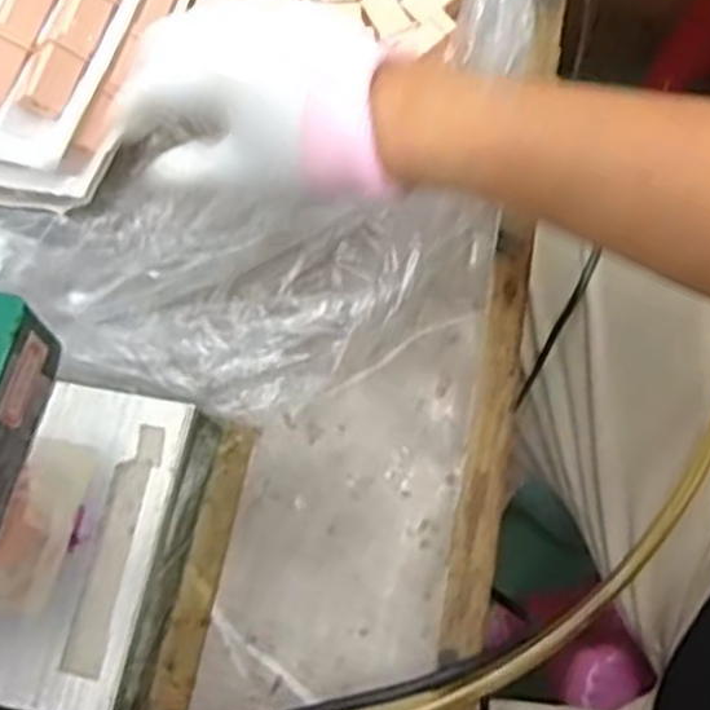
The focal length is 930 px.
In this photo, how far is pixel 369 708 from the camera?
364 mm

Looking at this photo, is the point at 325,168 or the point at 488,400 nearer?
the point at 325,168

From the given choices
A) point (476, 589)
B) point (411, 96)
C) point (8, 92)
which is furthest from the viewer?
point (8, 92)

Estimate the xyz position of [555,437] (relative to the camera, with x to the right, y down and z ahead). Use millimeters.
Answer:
(121, 48, 554)

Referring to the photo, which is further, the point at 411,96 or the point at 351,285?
the point at 351,285

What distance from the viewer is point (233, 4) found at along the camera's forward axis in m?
0.37

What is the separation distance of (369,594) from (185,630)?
0.259 feet

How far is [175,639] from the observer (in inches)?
16.07

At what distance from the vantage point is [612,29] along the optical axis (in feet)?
3.85

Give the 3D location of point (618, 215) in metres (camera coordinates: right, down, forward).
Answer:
(0.101, -0.054, 0.347)

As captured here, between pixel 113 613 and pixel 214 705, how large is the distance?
6.5 centimetres

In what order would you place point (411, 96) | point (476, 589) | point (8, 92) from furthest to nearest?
point (8, 92) > point (476, 589) > point (411, 96)

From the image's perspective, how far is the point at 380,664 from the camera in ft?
1.31

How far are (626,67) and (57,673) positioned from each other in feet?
3.57

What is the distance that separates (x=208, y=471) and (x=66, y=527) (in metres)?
0.07

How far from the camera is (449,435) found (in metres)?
0.42

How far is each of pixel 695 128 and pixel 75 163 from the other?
0.28 metres

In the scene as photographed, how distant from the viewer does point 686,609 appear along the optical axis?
0.50 metres

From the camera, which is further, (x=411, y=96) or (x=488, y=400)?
(x=488, y=400)

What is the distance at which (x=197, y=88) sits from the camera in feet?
1.18

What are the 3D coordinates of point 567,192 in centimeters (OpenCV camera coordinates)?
(8.1, -6.2, 34.4)

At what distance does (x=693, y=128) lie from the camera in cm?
33.8
